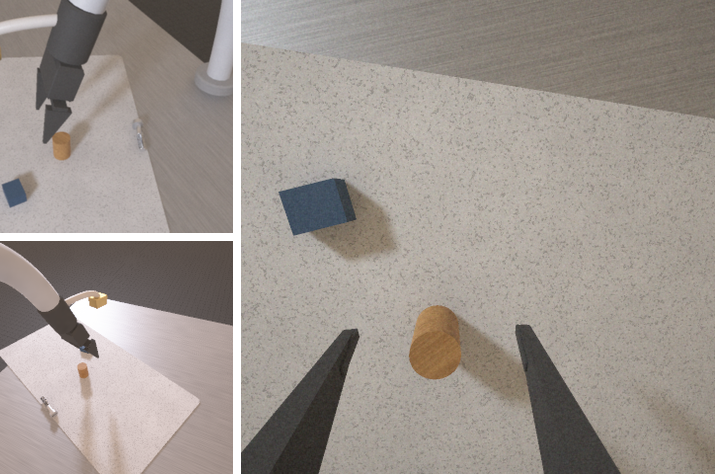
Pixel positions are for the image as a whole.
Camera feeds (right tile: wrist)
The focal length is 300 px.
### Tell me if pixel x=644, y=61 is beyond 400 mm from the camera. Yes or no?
No.

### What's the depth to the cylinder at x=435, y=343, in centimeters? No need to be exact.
15 cm.

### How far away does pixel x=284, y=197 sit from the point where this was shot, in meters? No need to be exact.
0.15 m.

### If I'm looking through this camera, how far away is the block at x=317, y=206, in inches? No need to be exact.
6 in.

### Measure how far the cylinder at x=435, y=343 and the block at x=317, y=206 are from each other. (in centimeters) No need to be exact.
10 cm.

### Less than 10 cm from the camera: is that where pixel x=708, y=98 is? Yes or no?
No.

